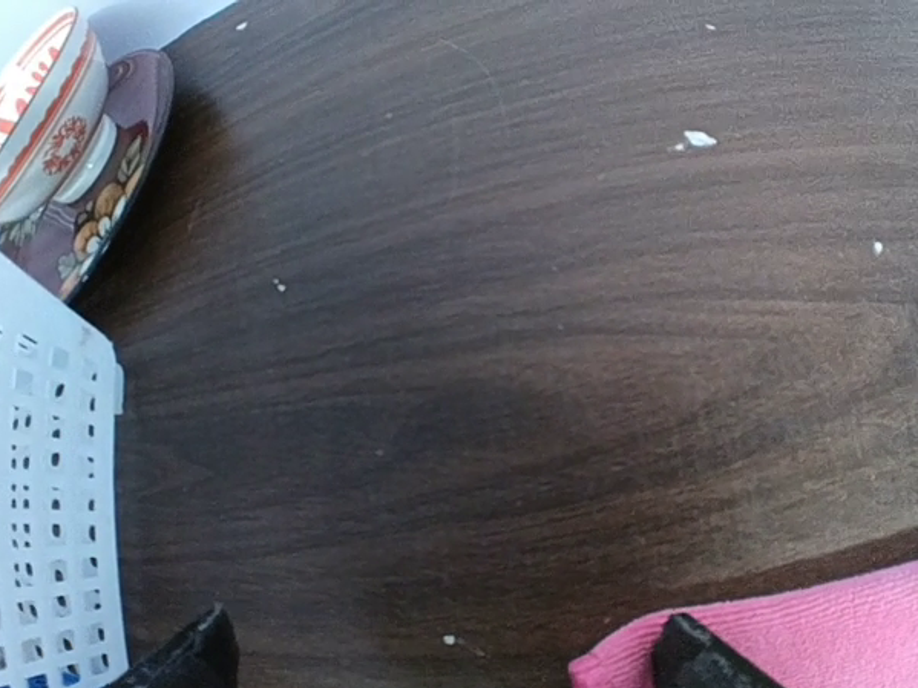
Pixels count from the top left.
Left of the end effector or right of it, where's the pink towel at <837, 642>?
Right!
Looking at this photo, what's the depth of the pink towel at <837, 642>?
0.080 m from the camera.
